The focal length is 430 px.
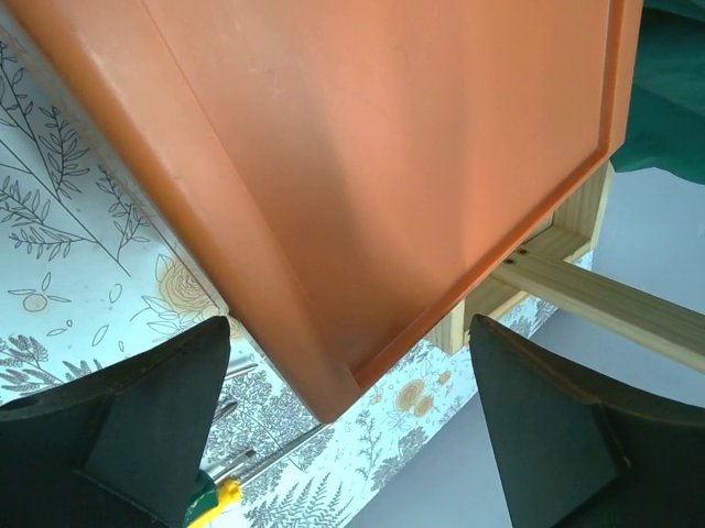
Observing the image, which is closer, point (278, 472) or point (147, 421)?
point (147, 421)

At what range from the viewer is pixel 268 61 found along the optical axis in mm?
78

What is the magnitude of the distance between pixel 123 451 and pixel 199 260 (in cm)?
3.9

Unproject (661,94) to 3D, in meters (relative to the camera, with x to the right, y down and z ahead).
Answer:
(0.216, -0.122, 0.299)

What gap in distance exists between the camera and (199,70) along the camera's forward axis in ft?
0.236

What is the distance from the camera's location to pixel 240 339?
0.925 ft

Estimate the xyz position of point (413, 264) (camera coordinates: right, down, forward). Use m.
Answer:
(0.018, -0.001, 0.127)

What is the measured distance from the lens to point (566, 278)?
0.381 metres

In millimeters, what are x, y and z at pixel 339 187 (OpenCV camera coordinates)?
(-3, -19, 100)

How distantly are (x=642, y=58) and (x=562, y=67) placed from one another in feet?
0.620

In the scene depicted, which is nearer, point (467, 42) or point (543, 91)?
point (467, 42)

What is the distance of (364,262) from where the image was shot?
114 millimetres

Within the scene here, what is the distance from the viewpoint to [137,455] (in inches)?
3.42

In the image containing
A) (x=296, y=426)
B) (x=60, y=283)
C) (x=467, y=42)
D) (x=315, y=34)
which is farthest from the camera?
(x=296, y=426)

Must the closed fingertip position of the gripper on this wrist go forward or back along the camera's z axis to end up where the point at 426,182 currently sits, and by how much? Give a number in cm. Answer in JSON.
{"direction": "back", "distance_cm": 3.2}

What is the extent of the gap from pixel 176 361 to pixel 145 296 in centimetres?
14.2

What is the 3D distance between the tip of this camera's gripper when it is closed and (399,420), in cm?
34.3

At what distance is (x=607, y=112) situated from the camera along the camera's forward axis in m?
0.153

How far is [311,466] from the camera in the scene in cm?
39.1

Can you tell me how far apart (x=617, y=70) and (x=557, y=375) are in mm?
111

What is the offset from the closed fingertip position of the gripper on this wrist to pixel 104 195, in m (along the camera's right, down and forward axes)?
(-0.114, -0.053, 0.049)

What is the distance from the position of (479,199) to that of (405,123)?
0.138ft

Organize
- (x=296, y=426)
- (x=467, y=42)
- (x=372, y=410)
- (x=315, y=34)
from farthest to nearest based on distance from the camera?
(x=372, y=410) → (x=296, y=426) → (x=467, y=42) → (x=315, y=34)

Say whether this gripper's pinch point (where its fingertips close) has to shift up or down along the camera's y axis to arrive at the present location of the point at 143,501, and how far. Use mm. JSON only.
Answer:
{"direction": "down", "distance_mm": 30}

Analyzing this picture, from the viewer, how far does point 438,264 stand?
0.135 m

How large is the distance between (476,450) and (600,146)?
47.9 cm

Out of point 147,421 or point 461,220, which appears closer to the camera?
point 147,421
